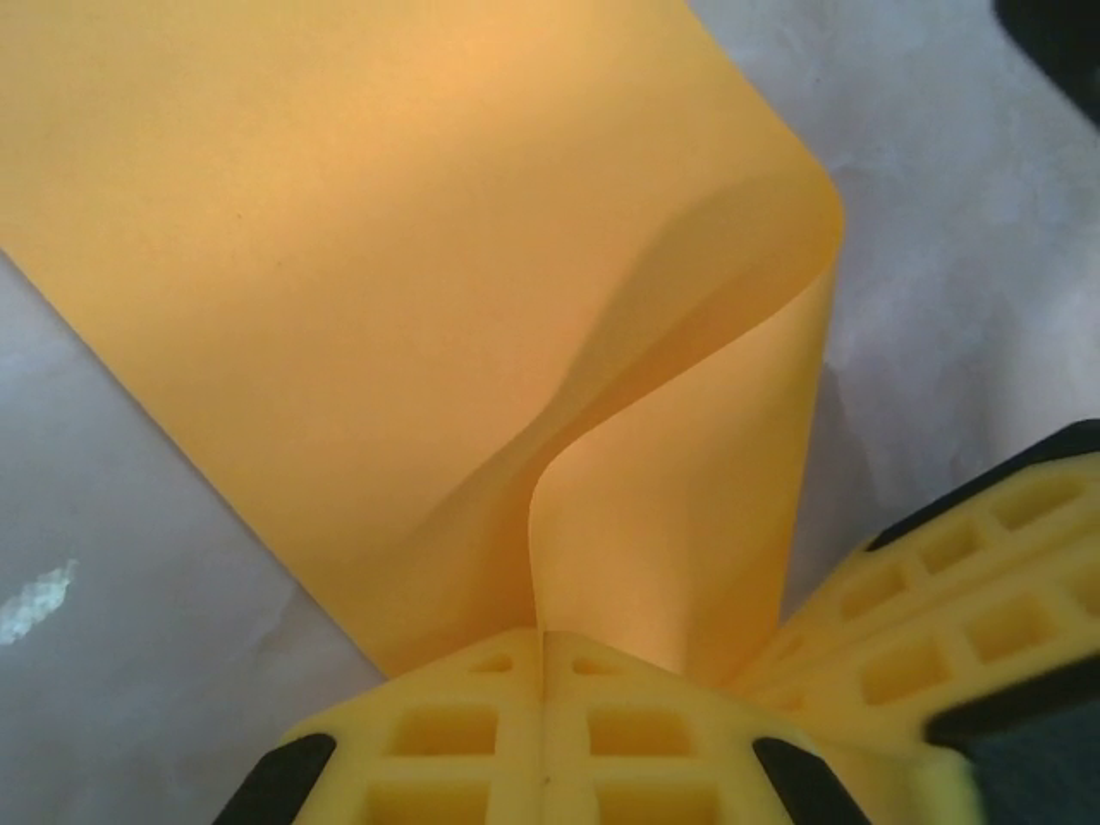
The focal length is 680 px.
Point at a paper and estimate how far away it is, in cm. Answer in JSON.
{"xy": [459, 279], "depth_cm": 9.3}
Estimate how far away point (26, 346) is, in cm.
7.2
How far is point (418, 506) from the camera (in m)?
0.090
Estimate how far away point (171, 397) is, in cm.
7.8
